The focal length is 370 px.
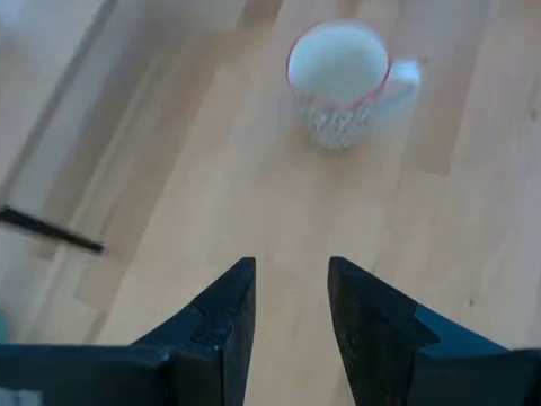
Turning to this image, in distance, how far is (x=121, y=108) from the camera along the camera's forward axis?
0.448m

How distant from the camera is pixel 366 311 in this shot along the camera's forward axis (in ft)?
0.252

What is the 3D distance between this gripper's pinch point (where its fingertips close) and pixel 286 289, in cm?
25.7

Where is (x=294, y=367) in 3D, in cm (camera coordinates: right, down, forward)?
(2.2, 15.2, 33.6)

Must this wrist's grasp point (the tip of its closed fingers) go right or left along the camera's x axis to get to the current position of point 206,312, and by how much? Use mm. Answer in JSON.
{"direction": "left", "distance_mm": 18}

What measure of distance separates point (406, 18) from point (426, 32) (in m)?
0.030

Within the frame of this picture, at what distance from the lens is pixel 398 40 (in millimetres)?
426

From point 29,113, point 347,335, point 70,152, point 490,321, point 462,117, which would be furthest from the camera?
point 70,152

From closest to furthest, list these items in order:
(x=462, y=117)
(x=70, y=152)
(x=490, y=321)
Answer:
(x=490, y=321), (x=462, y=117), (x=70, y=152)

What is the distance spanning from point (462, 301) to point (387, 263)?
73 millimetres

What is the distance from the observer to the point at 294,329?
346 mm

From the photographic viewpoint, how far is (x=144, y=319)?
1.202ft

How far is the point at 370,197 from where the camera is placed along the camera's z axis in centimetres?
37.5

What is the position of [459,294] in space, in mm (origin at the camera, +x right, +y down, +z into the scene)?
(173, 84, 338)

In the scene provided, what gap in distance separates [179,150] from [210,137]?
39 millimetres

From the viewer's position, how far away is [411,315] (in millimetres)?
70

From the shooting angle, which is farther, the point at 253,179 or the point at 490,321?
the point at 253,179

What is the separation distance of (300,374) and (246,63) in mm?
350

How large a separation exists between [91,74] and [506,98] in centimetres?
49.3

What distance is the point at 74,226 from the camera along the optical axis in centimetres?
40.8

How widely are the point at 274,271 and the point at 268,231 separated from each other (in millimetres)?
41

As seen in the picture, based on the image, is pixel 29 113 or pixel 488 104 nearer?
pixel 29 113

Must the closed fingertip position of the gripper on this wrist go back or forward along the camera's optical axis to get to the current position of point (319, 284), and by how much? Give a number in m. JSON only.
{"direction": "forward", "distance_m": 0.246}

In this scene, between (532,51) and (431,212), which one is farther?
(532,51)

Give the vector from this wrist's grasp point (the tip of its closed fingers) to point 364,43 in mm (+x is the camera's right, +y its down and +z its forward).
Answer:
(74, -157, 206)

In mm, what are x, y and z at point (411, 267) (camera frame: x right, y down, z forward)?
(134, 62, 350)

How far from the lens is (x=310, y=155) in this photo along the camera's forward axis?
39.8 centimetres
